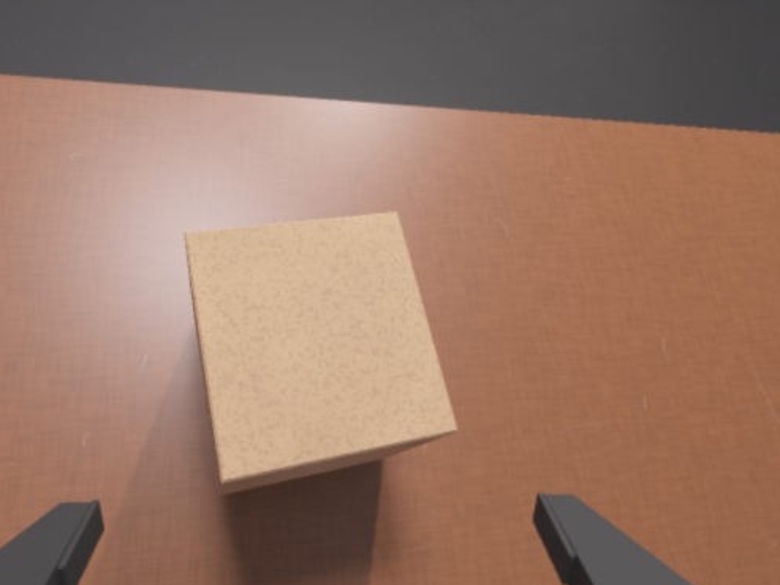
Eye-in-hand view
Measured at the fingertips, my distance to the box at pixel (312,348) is 7.8 centimetres.
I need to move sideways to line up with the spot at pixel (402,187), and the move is 4.7 centimetres to the right.
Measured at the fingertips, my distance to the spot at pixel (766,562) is 30.8 centimetres.
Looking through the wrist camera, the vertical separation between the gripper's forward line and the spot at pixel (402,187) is 2.0 centimetres up.
